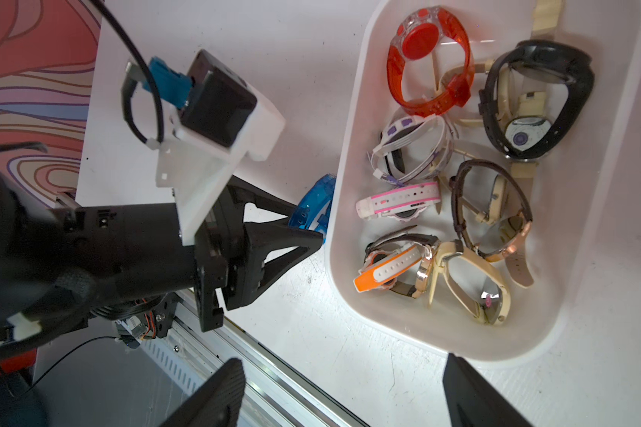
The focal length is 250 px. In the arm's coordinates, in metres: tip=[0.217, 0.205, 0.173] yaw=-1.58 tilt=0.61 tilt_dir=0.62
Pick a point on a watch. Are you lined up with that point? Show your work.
Watch: at (313, 204)
Where the gripper would land if lowered vertically: (411, 290)
Error right in the image ≈ -0.081 m
Error up in the image ≈ 0.070 m
Image right, in the arm's axes = (cos(yaw), sin(yaw)) = (cos(-1.58), sin(-1.58)) = (-0.009, -1.000)
Image up, in the arm's axes = (-sin(yaw), cos(yaw)) = (1.000, -0.009)
Move = error right * image right + error up * image up = -0.081 * (-0.009, -1.000) + 0.070 * (1.000, -0.009) = (0.071, 0.080) m
New position = tip + move = (0.217, 0.205) + (0.071, 0.080) = (0.288, 0.285) m
Length of the move = sqrt(0.071^2 + 0.080^2) = 0.107 m
Lined up (within 0.02 m)? 0.107 >= 0.02, so no
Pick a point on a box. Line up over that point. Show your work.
Box: at (508, 346)
Where the gripper would land if lowered vertically: (411, 290)
Error right in the image ≈ 0.069 m
Error up in the image ≈ -0.022 m
Image right, in the arm's axes = (cos(yaw), sin(yaw)) = (cos(-1.58), sin(-1.58)) = (-0.009, -1.000)
Image up, in the arm's axes = (-sin(yaw), cos(yaw)) = (1.000, -0.009)
Move = error right * image right + error up * image up = 0.069 * (-0.009, -1.000) + (-0.022) * (1.000, -0.009) = (-0.023, -0.069) m
New position = tip + move = (0.217, 0.205) + (-0.023, -0.069) = (0.194, 0.136) m
Length of the move = sqrt((-0.023)^2 + (-0.069)^2) = 0.073 m
Lined up to begin with (within 0.02 m)? 0.073 >= 0.02, so no
